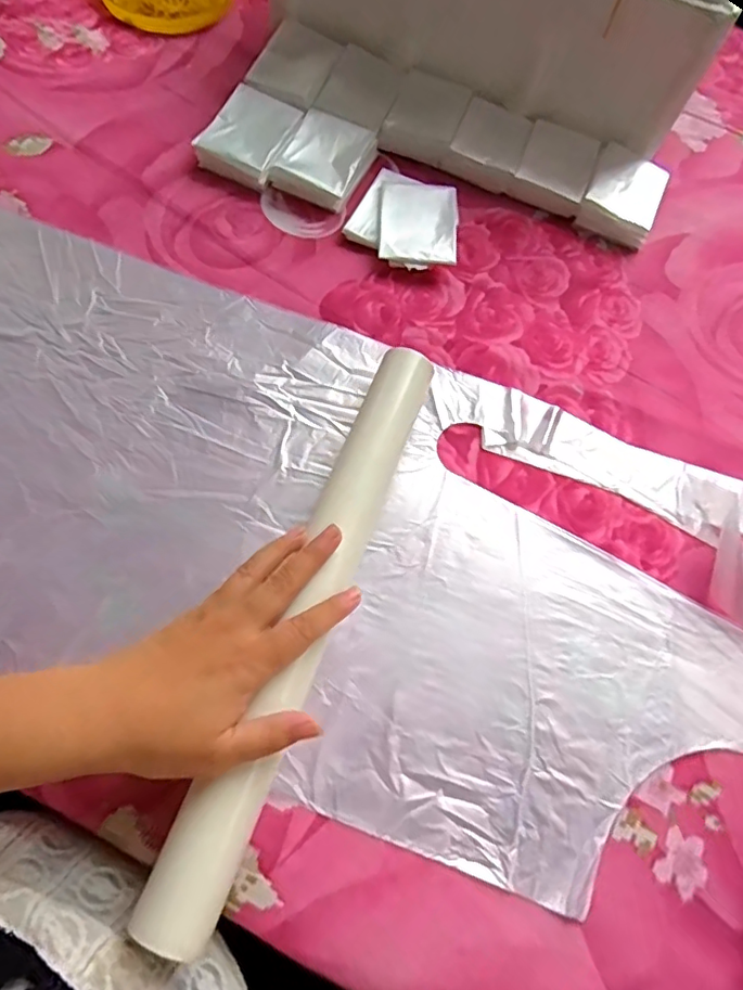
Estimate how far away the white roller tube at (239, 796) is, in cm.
36.9
